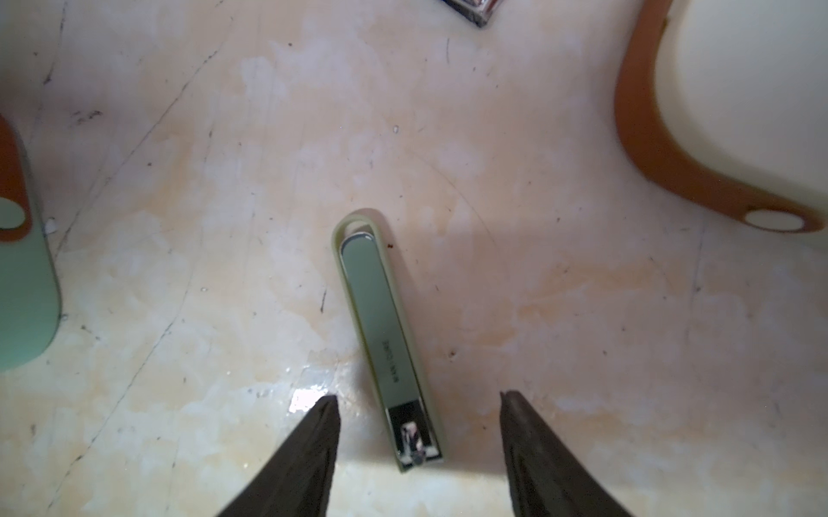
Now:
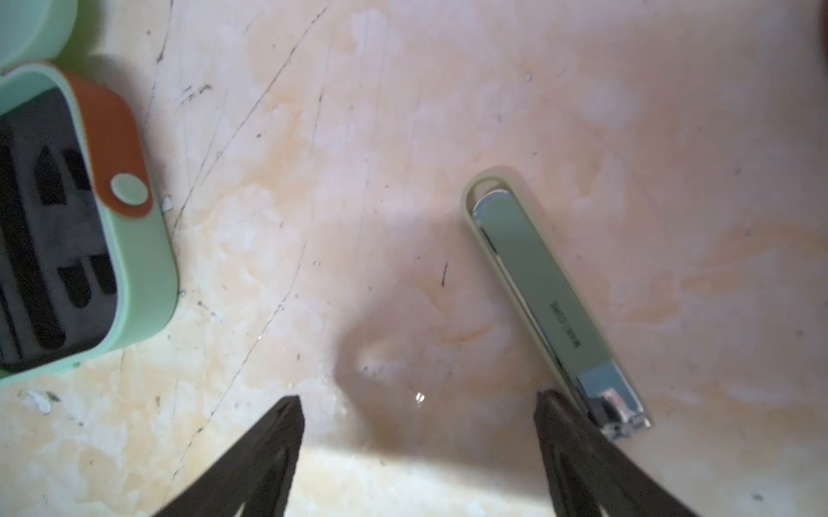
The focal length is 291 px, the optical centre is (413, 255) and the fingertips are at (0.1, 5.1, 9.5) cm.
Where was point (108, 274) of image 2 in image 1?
out of view
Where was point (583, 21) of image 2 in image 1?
[440, 87]
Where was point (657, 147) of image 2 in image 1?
[498, 197]
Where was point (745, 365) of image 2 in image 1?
[566, 380]
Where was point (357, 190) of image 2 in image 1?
[243, 221]
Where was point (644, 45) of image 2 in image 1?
[488, 111]
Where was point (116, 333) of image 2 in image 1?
out of view
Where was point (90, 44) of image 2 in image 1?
out of view
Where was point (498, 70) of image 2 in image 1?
[370, 121]
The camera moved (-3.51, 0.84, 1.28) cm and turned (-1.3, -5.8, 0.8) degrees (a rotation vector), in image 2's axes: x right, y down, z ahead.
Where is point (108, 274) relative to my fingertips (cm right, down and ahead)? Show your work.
In image 1: out of view, so can't triangulate
Depth by eye ≈ 11.8 cm
Right of the camera = (x - centre x) * depth / focal length = (108 - 413) * 11.8 / 291 = -12.4 cm
Down from the camera = (y - centre y) * depth / focal length = (274 - 255) * 11.8 / 291 = 0.8 cm
Offset = (right, down, depth) - fingertips = (-12.4, 0.8, 11.8) - (0.1, 5.1, 9.5) = (-12.5, -4.3, 2.3) cm
Would closing now pinch that exact spot? no
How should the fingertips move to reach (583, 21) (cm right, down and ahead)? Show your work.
In image 1: (440, 87)
Lens distortion: small
Without the rotation = (440, 87) rotated by (1.3, 5.8, -0.8) degrees = (468, 75)
Parallax in x = 468 - 583 = -115 px
Pixels from centre = 468 - 413 = 55 px
Depth = (focal length * move right - pixels from centre * move ahead) / parallax = (291 * (-3.51) - 55 * 1.28) / (-115) = (-1021.41 - 70.4) / (-115) = -1091.81 / (-115) = 9.5 cm
Right of the camera ≈ 5.6 cm
Down from the camera ≈ -7.1 cm
Offset = (right, down, depth) - fingertips = (5.6, -7.1, 9.5) - (0.1, 5.1, 9.5) = (5.5, -12.2, 0.0) cm
Would closing now pinch that exact spot? no
